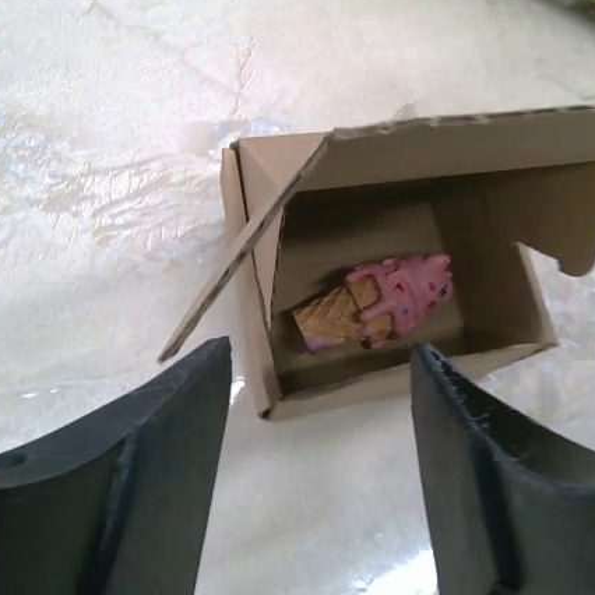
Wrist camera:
[request] Which way must the camera pan, left or right, for the paper box at (481, 239) to arrive at the middle of the frame?
[1] left
[2] right
[reply] [2]
[request] With pixel x increasing to the right, is the paper box at (481, 239)'s x-coordinate minus the image centre's x positive or negative?
[1] negative
[2] positive
[reply] [2]
